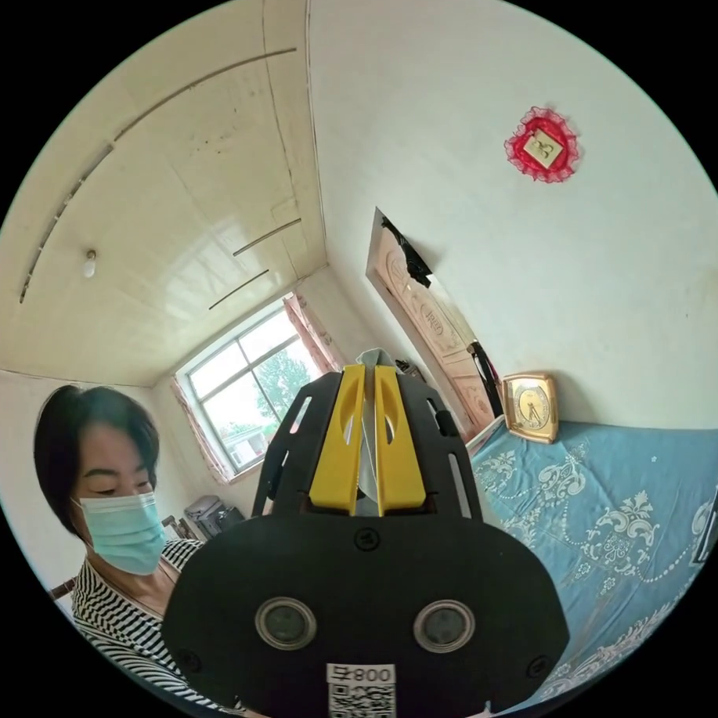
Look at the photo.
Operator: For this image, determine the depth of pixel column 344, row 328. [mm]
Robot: 3141 mm, roughly.
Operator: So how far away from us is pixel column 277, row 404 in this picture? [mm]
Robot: I'd say 3403 mm.
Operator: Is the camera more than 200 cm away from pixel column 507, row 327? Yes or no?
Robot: No.
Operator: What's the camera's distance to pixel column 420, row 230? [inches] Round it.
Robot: 43 in or so.
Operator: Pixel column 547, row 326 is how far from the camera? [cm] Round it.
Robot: 68 cm.
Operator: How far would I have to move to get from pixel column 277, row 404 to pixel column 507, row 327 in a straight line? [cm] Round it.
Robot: Roughly 335 cm.
